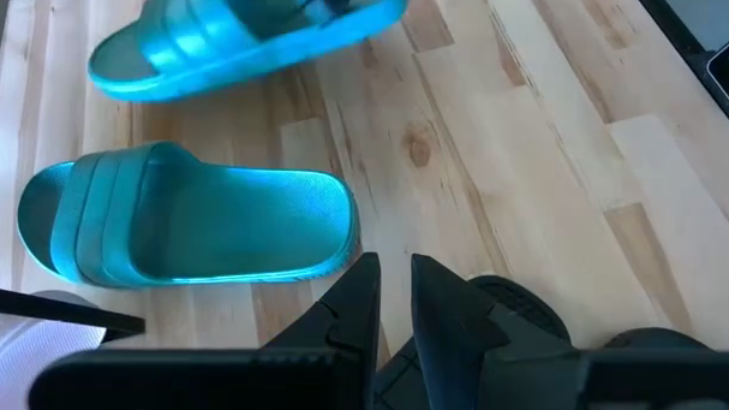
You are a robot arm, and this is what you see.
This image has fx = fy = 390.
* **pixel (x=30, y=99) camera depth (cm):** 37.5
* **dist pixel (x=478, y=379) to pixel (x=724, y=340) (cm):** 30.0
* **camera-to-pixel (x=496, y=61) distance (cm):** 35.5
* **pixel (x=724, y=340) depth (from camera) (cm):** 25.5
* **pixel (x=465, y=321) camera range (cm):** 6.8
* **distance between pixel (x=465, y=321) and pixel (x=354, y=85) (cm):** 31.5
